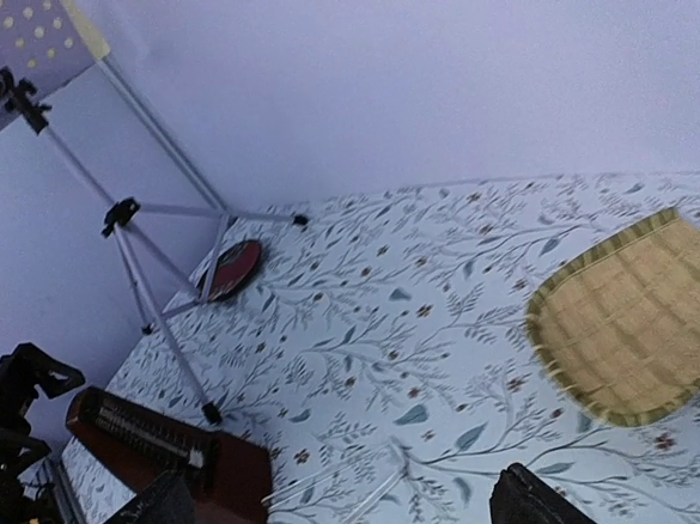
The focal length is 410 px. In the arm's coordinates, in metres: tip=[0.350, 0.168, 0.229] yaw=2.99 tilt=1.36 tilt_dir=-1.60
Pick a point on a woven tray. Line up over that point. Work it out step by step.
Woven tray: at (624, 323)
Spot straight below the gripper: below the picture
Offset right in the picture ≈ 0.155 m
Offset up in the picture ≈ 0.158 m
Picture right, in the arm's axes = (cos(yaw), sin(yaw)) = (cos(2.99), sin(2.99)) = (-0.989, 0.151)
Picture up, in the arm's axes = (-sin(yaw), cos(yaw)) = (-0.151, -0.989)
Move = offset right · picture right + offset up · picture up = 0.155 · (-0.989, 0.151) + 0.158 · (-0.151, -0.989) = (-0.177, -0.133) m
New position = tip + move = (0.350, 0.168) + (-0.177, -0.133) = (0.173, 0.035) m
Distance to move = √((-0.177)² + (-0.133)²) = 0.221 m
Lined up to begin with (within 0.02 m)? 0.221 ≥ 0.02, so no
